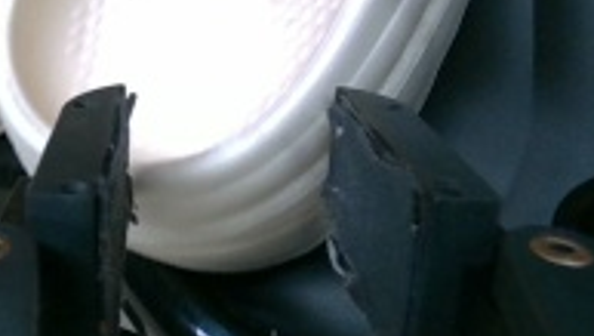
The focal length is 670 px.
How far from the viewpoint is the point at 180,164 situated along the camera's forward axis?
0.385ft

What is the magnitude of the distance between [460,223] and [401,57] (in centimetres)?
5.5

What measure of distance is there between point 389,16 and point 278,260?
0.06 metres

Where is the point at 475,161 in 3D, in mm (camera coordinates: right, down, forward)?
(39, -2, 159)

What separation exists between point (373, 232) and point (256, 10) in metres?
0.08

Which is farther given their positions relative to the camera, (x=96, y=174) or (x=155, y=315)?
(x=155, y=315)

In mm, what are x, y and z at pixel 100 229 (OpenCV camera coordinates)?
(-22, 7, 74)

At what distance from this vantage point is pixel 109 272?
78 mm

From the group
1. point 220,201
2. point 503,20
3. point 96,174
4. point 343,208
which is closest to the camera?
point 96,174

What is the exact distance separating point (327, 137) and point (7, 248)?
5.4 centimetres

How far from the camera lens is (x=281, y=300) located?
14.5cm

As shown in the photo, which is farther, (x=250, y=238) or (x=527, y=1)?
(x=527, y=1)

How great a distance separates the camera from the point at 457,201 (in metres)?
0.08

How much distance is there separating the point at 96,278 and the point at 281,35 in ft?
0.28

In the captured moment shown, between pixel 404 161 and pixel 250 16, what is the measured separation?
7.8cm

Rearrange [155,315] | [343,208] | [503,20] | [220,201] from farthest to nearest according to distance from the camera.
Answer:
[503,20]
[155,315]
[220,201]
[343,208]

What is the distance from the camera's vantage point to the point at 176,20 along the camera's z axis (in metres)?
0.15

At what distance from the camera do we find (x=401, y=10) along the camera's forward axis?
0.12 meters

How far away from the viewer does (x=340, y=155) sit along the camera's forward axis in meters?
0.10

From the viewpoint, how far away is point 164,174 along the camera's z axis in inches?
4.54

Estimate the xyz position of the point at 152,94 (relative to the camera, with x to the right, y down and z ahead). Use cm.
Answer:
(-3.2, -1.6, 14.4)

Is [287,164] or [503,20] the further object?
[503,20]

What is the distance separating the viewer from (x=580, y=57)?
0.16 metres
